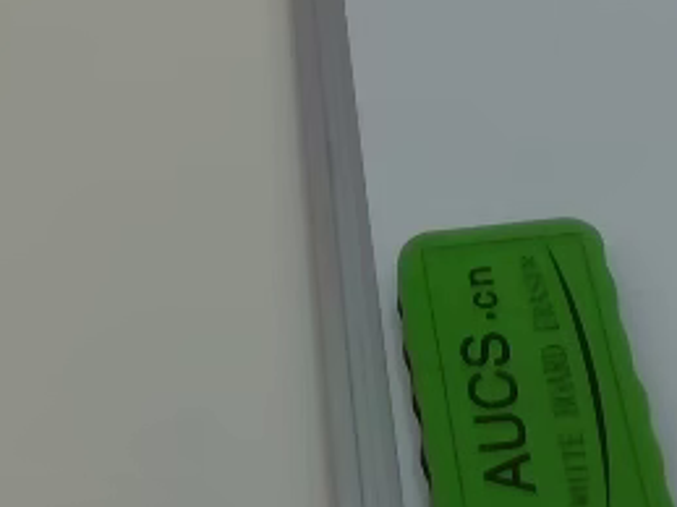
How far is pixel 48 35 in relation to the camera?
504mm

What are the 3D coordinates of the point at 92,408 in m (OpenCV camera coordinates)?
(-0.064, 0.041, 0.413)

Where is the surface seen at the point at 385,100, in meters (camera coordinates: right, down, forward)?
(0.014, -0.046, 0.482)

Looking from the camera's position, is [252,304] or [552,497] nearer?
[552,497]

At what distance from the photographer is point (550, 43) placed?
1.628 feet

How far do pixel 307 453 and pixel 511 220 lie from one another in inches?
3.81

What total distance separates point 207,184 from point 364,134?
0.162ft

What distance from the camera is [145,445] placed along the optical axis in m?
0.405

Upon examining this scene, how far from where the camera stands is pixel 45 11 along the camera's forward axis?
0.510 metres

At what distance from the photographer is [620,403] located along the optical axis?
1.240ft

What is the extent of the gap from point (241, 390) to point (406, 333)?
5.0cm

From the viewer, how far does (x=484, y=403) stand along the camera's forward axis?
0.379 meters

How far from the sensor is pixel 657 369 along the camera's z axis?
41.5cm

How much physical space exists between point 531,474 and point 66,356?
13.4 centimetres

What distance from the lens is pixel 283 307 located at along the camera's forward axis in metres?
0.433

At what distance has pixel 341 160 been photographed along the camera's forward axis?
468mm

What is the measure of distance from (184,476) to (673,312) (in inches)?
5.46

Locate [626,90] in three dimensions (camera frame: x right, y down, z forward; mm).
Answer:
(87, -49, 483)

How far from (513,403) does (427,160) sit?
10.9 centimetres

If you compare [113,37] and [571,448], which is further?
[113,37]
